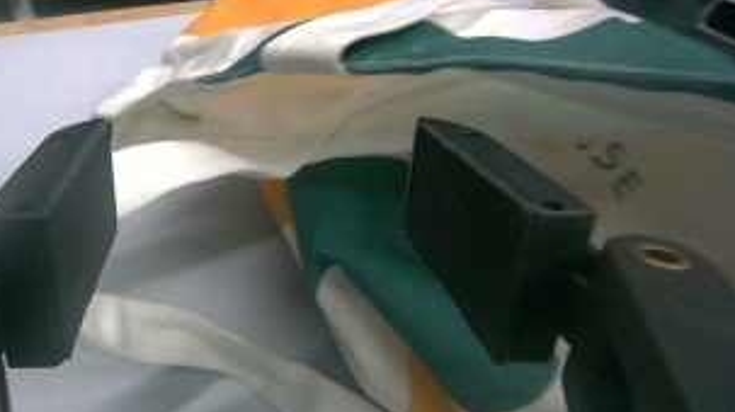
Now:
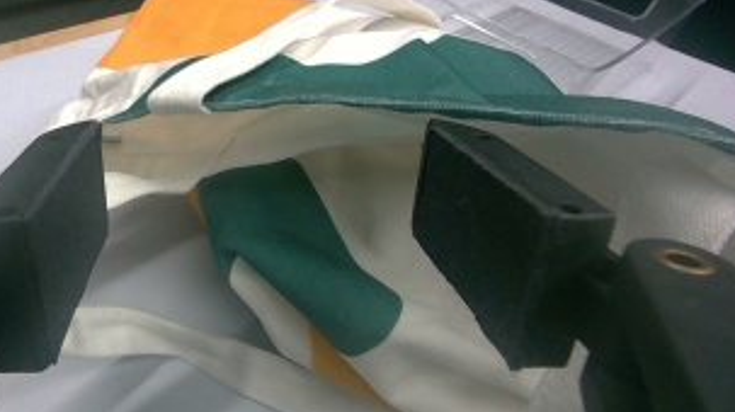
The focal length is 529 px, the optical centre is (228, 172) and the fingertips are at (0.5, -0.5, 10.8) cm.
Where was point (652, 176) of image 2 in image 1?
out of view
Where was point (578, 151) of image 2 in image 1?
out of view
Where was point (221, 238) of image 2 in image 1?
[316, 241]
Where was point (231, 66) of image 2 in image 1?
[371, 22]
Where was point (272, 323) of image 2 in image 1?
[365, 354]
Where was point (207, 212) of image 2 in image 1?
[296, 208]
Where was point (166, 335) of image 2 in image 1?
[224, 348]
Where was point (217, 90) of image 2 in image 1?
[355, 47]
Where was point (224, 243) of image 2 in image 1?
[318, 247]
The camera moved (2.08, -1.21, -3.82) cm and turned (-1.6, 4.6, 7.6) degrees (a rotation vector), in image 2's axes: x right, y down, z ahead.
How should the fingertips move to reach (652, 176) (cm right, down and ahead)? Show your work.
Match in image 1: out of view, so can't triangulate
Depth ≈ 12.9 cm
Right of the camera ≈ 10.5 cm
Down from the camera ≈ 0.1 cm
Offset = (right, down, depth) - fingertips = (10.5, 0.1, 12.9) - (0.5, -0.5, 10.8) = (10.0, 0.6, 2.1) cm
Between the fingers? no
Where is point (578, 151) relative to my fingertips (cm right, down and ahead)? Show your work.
Match in image 1: out of view, so can't triangulate
Depth ≈ 13.8 cm
Right of the camera = (x - centre x) * depth / focal length = (578 - 228) * 13.8 / 529 = 9.1 cm
Down from the camera = (y - centre y) * depth / focal length = (151 - 172) * 13.8 / 529 = -0.5 cm
Offset = (right, down, depth) - fingertips = (9.1, -0.5, 13.8) - (0.5, -0.5, 10.8) = (8.6, 0.0, 3.0) cm
Between the fingers? no
